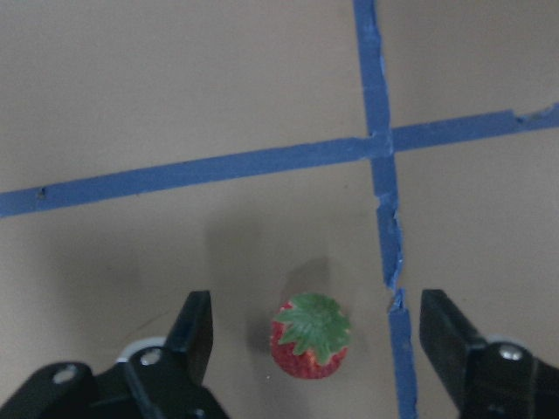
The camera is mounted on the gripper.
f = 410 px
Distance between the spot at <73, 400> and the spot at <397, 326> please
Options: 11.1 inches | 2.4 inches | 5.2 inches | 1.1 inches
5.2 inches
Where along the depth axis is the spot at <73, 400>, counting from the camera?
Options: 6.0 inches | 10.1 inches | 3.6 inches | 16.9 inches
3.6 inches
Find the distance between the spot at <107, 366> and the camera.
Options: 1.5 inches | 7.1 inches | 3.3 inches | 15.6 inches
7.1 inches
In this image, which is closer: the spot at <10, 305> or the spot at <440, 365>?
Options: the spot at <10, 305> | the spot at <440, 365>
the spot at <440, 365>
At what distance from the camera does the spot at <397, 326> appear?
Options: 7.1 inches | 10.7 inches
7.1 inches
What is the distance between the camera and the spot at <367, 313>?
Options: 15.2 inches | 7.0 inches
7.0 inches
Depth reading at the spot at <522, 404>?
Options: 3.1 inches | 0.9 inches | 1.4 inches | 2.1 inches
3.1 inches
